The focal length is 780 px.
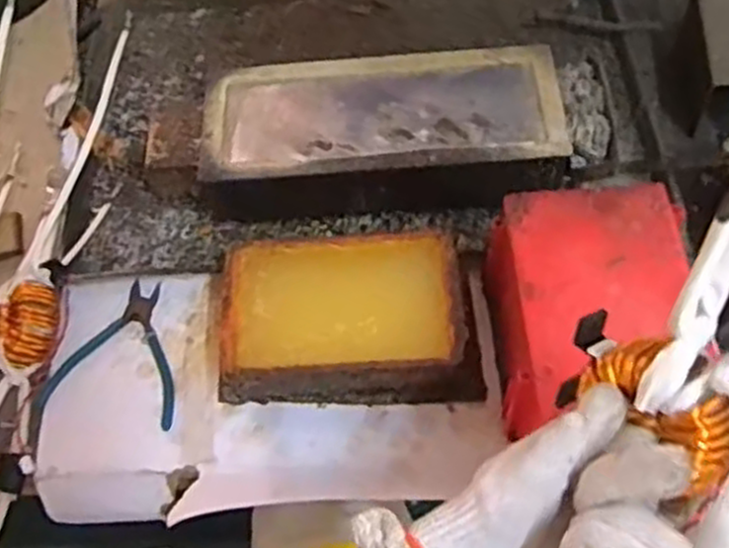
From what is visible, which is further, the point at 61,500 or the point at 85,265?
the point at 85,265

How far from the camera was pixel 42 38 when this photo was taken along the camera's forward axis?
90.5cm

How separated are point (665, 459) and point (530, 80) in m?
0.497

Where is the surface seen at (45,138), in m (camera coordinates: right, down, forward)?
(-0.355, -0.150, 0.871)

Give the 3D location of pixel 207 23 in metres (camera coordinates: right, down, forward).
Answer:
(-0.193, -0.309, 0.966)

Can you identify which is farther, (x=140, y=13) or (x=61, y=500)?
(x=140, y=13)

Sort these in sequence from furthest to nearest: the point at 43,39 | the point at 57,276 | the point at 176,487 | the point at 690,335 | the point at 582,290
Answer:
the point at 43,39 → the point at 57,276 → the point at 176,487 → the point at 582,290 → the point at 690,335

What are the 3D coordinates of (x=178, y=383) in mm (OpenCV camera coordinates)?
(-169, 99, 711)

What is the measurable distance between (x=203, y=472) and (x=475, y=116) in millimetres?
406

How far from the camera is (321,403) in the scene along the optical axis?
69.1cm

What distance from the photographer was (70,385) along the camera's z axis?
2.350ft

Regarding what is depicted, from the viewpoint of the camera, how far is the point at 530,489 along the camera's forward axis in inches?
15.65

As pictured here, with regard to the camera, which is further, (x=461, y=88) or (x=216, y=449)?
(x=461, y=88)

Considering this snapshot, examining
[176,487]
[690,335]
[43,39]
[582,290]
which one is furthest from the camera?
[43,39]

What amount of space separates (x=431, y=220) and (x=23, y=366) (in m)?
0.409

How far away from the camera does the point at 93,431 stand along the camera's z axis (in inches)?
27.43

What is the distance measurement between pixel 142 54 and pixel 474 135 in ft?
1.442

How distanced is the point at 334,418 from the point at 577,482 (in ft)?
1.065

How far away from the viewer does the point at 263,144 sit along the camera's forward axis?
745 millimetres

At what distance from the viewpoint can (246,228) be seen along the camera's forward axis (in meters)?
0.788

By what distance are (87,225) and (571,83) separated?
50.3cm

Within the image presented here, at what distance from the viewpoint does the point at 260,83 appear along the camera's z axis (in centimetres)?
78.3

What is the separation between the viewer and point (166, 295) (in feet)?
2.497
